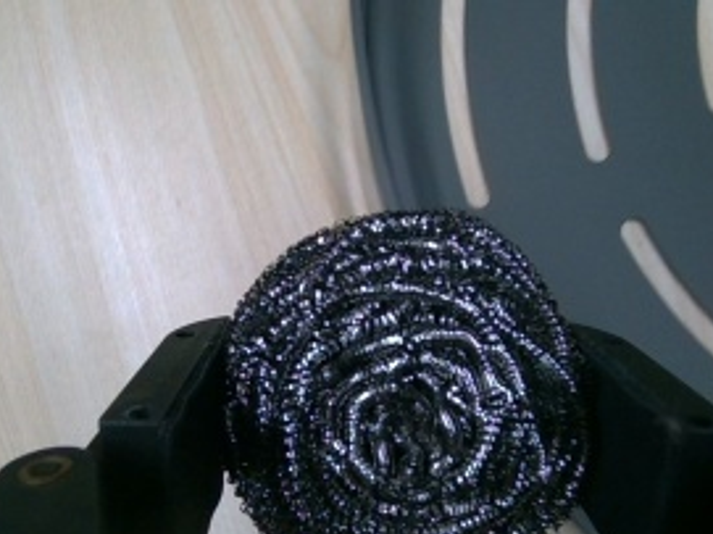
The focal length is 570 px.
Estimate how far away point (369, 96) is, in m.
0.185
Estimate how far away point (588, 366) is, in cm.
8.0
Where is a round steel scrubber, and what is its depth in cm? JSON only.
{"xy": [409, 424], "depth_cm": 6.5}
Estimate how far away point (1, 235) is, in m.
0.198
